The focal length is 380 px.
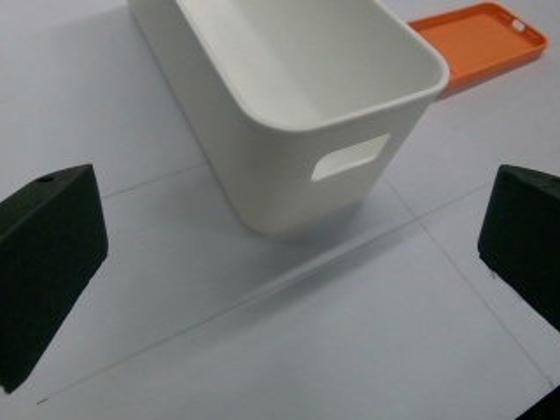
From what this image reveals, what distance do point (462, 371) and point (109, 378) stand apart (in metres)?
0.17

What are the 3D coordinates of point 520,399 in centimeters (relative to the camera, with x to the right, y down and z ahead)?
(11.7, 9.3, 18.8)

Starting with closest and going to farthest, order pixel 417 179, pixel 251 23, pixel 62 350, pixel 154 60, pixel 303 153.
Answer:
pixel 303 153, pixel 62 350, pixel 417 179, pixel 154 60, pixel 251 23

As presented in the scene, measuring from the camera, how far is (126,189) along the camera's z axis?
0.735 ft

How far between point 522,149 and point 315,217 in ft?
0.57

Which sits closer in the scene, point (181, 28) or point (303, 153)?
point (303, 153)

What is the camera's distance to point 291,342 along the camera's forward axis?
189 millimetres

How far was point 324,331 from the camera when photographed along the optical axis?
0.635 ft

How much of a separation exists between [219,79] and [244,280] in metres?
0.10

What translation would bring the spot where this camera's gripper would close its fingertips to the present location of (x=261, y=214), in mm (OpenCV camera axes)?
(-11, 7, 88)

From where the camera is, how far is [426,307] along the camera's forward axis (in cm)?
20.8

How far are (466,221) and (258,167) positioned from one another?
152 millimetres

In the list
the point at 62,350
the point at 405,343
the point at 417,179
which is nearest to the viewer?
the point at 62,350

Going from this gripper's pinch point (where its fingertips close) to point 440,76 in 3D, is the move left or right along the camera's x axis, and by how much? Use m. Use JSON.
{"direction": "right", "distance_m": 0.068}

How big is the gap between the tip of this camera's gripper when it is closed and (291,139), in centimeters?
3.9

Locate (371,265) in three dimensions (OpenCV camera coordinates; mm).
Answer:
(52, 31, 217)

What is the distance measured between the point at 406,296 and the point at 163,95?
20.9cm

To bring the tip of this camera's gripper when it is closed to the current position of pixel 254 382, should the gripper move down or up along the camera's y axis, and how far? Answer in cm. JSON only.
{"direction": "down", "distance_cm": 8.5}

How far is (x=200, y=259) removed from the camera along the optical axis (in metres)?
0.21

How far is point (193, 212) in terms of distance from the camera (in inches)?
8.72

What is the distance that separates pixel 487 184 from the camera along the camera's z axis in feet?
0.85

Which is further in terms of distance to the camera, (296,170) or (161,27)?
(161,27)

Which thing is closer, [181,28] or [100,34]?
[181,28]

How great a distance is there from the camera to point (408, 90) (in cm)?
18.9

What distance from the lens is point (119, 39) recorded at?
0.30 meters

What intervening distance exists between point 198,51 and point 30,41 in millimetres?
204

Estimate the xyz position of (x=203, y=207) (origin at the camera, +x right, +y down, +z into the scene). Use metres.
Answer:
(-0.045, -0.002, 0.224)
